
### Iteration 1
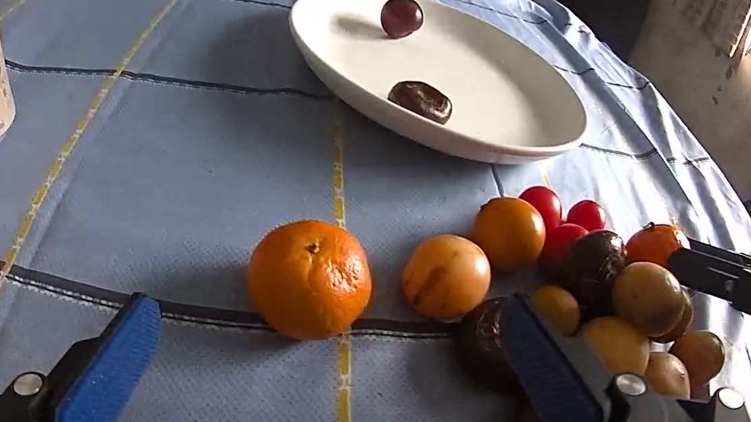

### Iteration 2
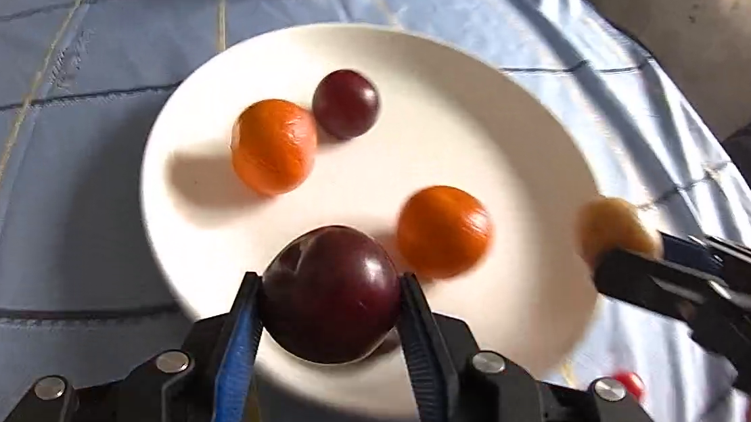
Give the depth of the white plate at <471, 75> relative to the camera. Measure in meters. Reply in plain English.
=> Close to 0.282 metres.
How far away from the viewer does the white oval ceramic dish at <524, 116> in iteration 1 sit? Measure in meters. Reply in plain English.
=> The camera is 0.324 metres from the white oval ceramic dish at <524, 116> in iteration 1.
